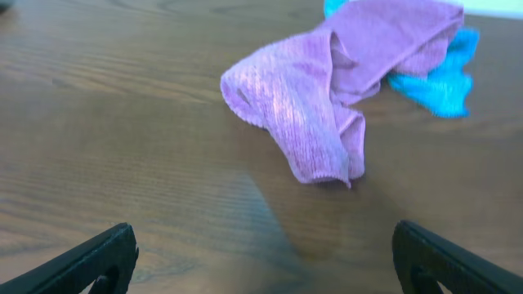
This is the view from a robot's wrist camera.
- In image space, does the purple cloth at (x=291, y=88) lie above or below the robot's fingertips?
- The purple cloth at (x=291, y=88) appears above the robot's fingertips in the camera image.
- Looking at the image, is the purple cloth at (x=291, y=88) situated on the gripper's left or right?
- Right, no doubt.
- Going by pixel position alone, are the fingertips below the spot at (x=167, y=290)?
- No.
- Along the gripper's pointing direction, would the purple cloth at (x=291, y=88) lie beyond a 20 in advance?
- no
